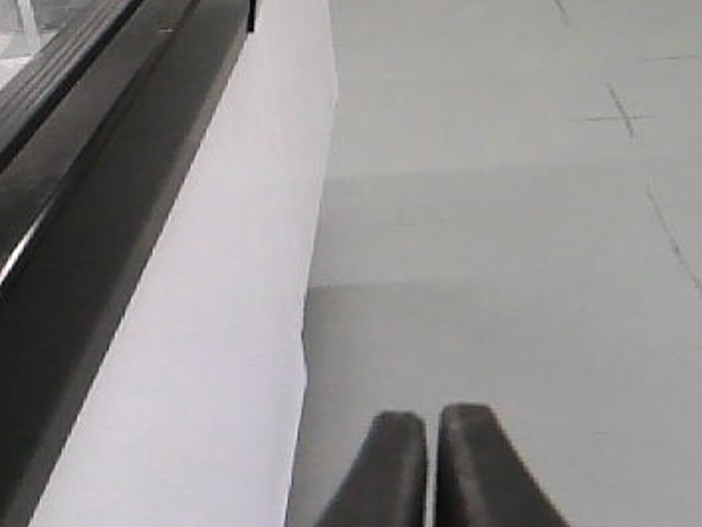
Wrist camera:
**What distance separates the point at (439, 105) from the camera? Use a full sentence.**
The depth of the point at (439, 105) is 2.6m.

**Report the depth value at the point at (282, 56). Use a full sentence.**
The camera sees the point at (282, 56) at a depth of 1.1m.

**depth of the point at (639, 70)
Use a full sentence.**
The distance between the camera and the point at (639, 70) comes out to 2.7m.

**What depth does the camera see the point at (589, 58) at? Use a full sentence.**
Relative to the camera, the point at (589, 58) sits at a depth of 2.8m.

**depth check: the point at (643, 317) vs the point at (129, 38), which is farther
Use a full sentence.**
From the camera's viewpoint, the farther of the point at (643, 317) and the point at (129, 38) is the point at (643, 317).

